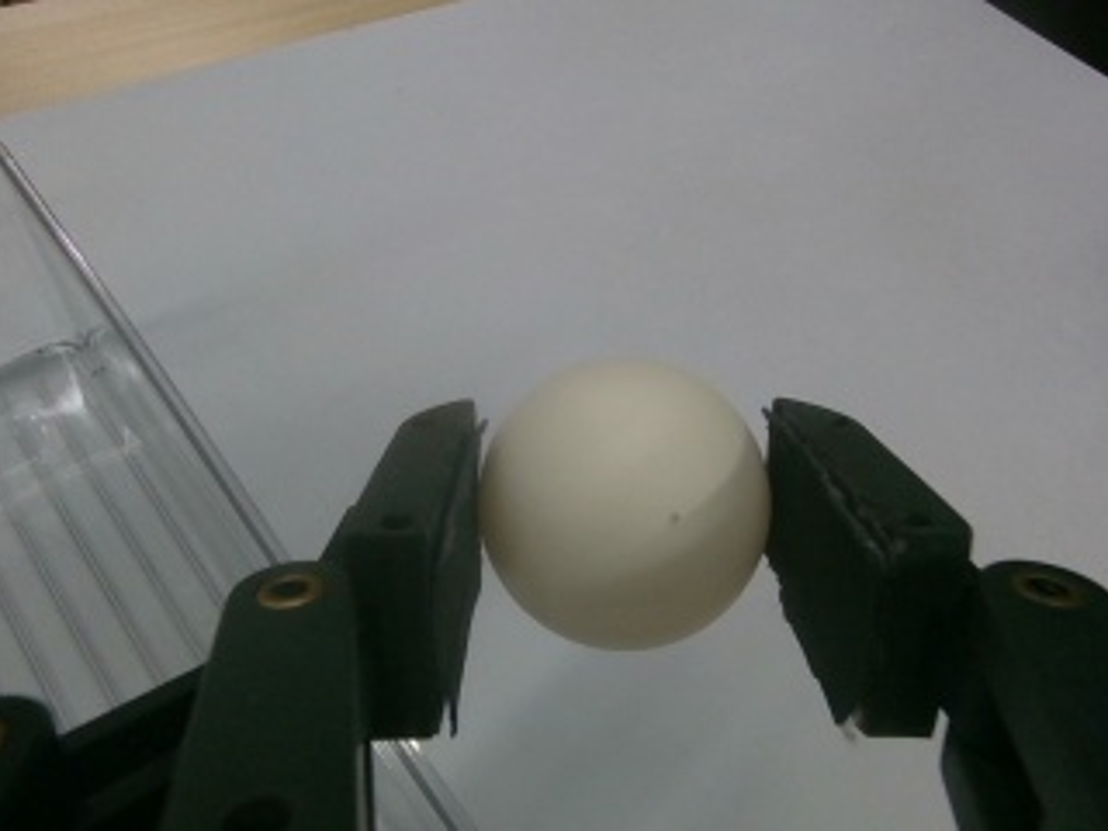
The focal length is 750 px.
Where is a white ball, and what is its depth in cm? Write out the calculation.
Position in the image: (624, 486)
Endpoints: (624, 361), (624, 645)
Size in the image = 645 - 361 = 284 px
Real size ≈ 3.4 cm
Depth = focal length × real size / size in the image = 750 × 3.4 / 284 = 9.0 cm
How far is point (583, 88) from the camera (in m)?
0.35
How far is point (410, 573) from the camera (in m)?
0.07
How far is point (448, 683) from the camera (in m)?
0.08
